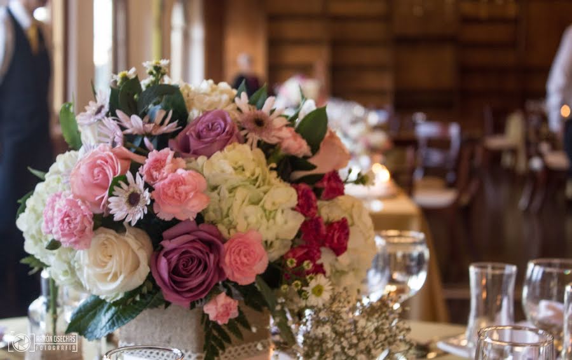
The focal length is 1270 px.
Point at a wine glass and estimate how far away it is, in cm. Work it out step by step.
Position in the image: (398, 264)
Edges: (376, 300), (412, 231)
Size in the image = √((412 − 376)² + (300 − 231)²) = 78 px
Real size ≈ 10.5 cm
Depth = focal length × real size ÷ size in the image = 1270 × 10.5 ÷ 78 = 171.0 cm
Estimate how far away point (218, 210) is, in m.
1.361
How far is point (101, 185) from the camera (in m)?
1.341
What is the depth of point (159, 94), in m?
1.424
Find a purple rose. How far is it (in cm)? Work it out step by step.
Position in the image: (188, 262)
Edges: (173, 303), (203, 224)
Size in the image = √((203 − 173)² + (303 − 224)²) = 85 px
Real size ≈ 8.9 cm
Depth = focal length × real size ÷ size in the image = 1270 × 8.9 ÷ 85 = 133.0 cm
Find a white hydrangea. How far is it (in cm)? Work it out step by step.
Position in the image: (36, 220)
Edges: (58, 155), (59, 283)
Size in the image = √((59 − 58)² + (283 − 155)²) = 128 px
Real size ≈ 14.2 cm
Depth = focal length × real size ÷ size in the image = 1270 × 14.2 ÷ 128 = 140.9 cm
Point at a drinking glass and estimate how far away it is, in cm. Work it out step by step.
Position in the image: (490, 297)
Edges: (473, 350), (499, 263)
Size in the image = √((499 − 473)² + (350 − 263)²) = 91 px
Real size ≈ 11.7 cm
Depth = focal length × real size ÷ size in the image = 1270 × 11.7 ÷ 91 = 163.3 cm
